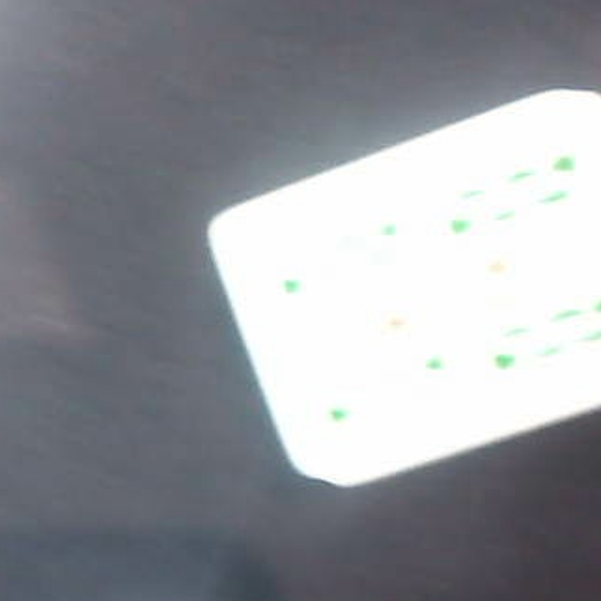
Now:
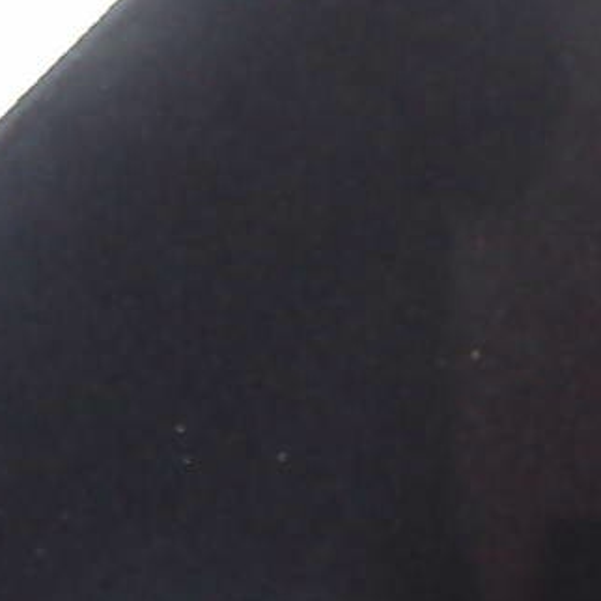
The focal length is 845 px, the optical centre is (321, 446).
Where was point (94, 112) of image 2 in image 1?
out of view
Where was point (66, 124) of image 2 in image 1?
out of view
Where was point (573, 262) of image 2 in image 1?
out of view
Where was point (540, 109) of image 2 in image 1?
out of view
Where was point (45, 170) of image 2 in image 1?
out of view
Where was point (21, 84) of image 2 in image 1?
out of view
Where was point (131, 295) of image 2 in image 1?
out of view
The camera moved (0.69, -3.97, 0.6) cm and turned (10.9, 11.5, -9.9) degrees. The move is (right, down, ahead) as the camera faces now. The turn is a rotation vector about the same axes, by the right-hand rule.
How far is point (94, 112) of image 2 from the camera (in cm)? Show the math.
Match in image 1: out of view, so can't triangulate
Estimated depth ≈ 11.6 cm
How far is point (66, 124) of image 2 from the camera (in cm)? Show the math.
Match in image 1: out of view, so can't triangulate
Estimated depth ≈ 11.5 cm
